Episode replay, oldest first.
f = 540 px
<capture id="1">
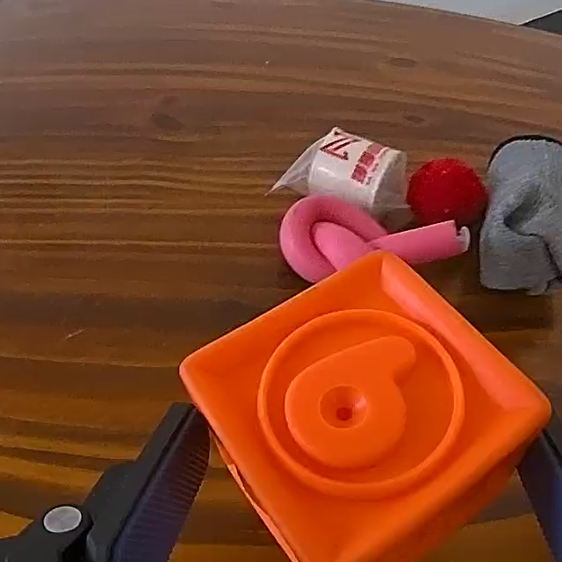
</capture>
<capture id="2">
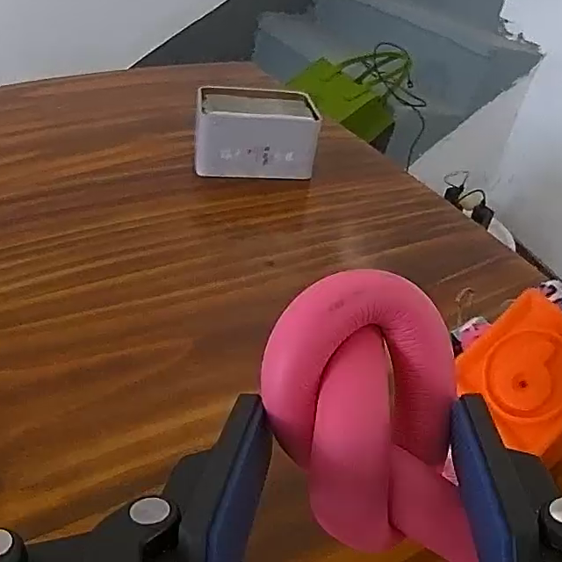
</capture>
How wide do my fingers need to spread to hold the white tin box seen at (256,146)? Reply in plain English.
A grasp on the white tin box seen at (256,146) requires a jaw opening of about 11.0 cm.
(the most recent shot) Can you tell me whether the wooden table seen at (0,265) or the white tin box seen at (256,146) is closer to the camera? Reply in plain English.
When the wooden table seen at (0,265) and the white tin box seen at (256,146) are compared by distance to the camera, the closer is the wooden table.
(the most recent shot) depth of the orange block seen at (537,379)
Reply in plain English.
The distance from the camera to the orange block seen at (537,379) comes out to 19.4 cm.
